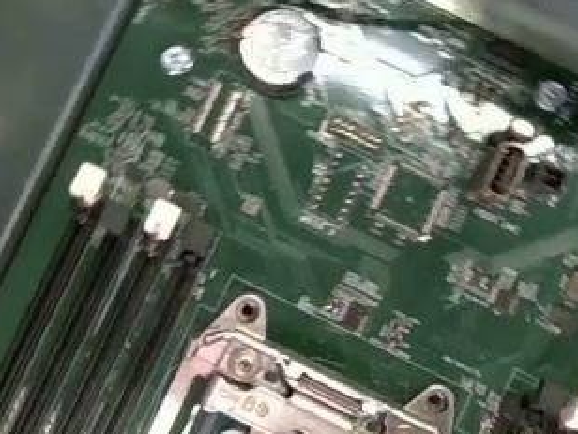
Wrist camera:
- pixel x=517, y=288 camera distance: 8 inches
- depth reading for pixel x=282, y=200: 8 inches
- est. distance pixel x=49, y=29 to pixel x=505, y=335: 5 inches
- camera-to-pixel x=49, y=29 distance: 6 inches
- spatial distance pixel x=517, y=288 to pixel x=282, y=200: 3 inches
